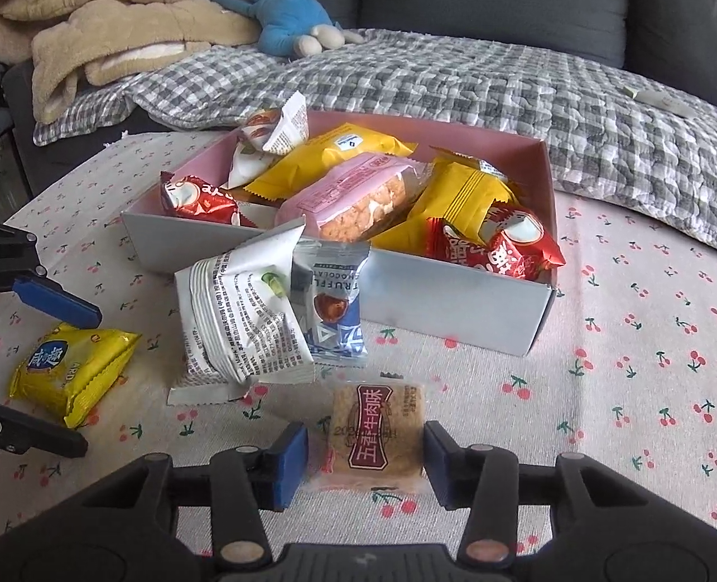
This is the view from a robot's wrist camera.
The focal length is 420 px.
From the grey checked blanket @ (534, 95) to the blue truffle packet @ (333, 301) it is 31 cm.
distance from the cherry-print cloth @ (645, 391) to the beige blanket @ (105, 28) is roughly 92 cm
The segment joining the white printed packet @ (241, 318) and the pink-lined box @ (456, 313) has a length of 10 cm.
The distance from the blue plush toy @ (283, 11) to the point at (18, 305) is 67 cm.
The yellow chip packet @ (74, 368) and the point at (78, 323) are 4 cm apart.
From the camera's viewpoint, the farther of the blue plush toy @ (283, 11) and the blue truffle packet @ (333, 301) is the blue plush toy.
